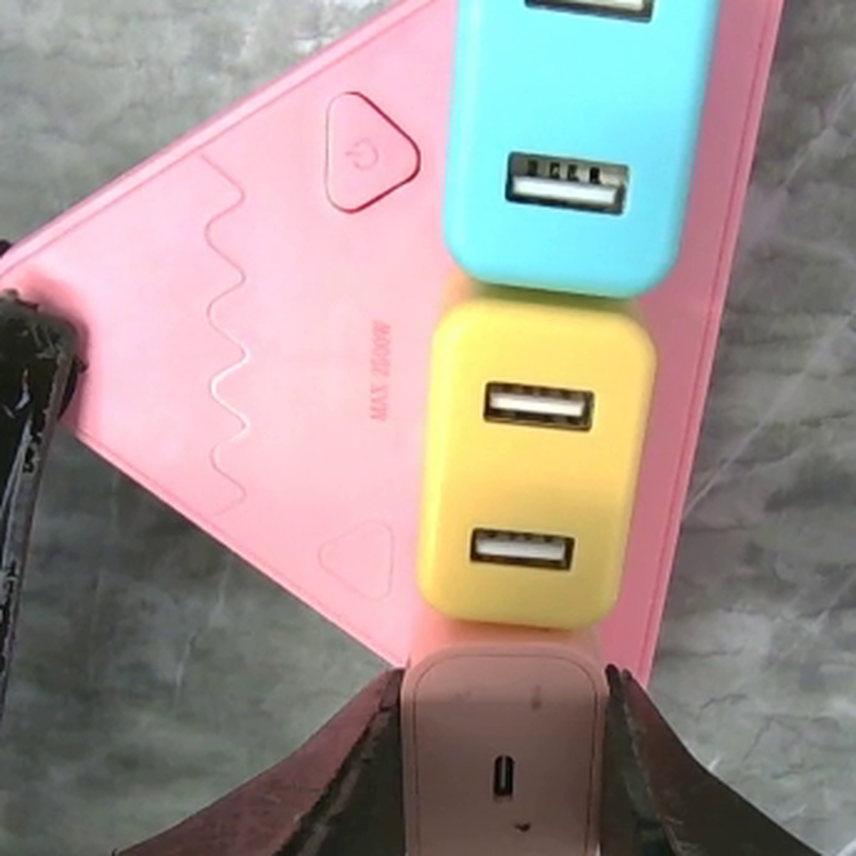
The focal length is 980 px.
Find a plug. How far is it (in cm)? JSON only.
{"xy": [578, 78], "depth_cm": 9.6}
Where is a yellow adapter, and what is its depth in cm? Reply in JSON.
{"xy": [538, 396], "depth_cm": 11.5}
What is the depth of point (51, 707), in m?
0.25
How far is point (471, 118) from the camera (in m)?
0.10
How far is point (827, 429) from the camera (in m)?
0.18
